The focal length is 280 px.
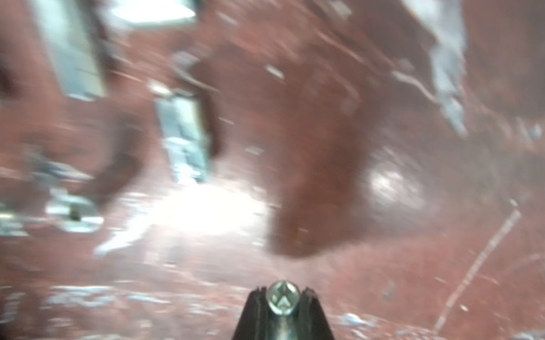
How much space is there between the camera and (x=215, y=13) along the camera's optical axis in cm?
7.8

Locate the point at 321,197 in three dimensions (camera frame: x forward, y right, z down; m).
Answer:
(0.100, 0.018, 0.009)

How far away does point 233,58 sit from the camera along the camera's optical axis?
0.271 feet

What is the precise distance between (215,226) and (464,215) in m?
0.09

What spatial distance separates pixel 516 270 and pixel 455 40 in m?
0.08

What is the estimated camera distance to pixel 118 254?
4.91 inches

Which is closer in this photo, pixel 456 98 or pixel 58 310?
pixel 456 98

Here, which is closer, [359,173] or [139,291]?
[359,173]

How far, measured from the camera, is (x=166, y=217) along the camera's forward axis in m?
0.11

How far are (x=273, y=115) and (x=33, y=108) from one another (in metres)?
0.08

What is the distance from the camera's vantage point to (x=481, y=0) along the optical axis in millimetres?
68

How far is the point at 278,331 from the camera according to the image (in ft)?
0.30

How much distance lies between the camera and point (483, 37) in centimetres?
7.2

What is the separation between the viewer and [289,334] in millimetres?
91

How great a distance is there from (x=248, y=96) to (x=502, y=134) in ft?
0.26

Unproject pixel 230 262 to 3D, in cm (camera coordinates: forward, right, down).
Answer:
(11.9, -1.7, 3.5)

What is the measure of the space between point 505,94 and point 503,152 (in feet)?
0.06

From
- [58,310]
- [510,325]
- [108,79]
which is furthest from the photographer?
[58,310]

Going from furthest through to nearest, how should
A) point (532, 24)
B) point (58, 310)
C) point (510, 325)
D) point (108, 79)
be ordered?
point (58, 310) > point (510, 325) > point (108, 79) > point (532, 24)

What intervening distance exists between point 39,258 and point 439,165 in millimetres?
168

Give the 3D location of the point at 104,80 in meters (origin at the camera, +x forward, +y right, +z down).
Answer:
(0.085, -0.051, -0.026)

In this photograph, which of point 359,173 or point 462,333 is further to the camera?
point 462,333

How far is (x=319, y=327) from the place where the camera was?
0.08 metres
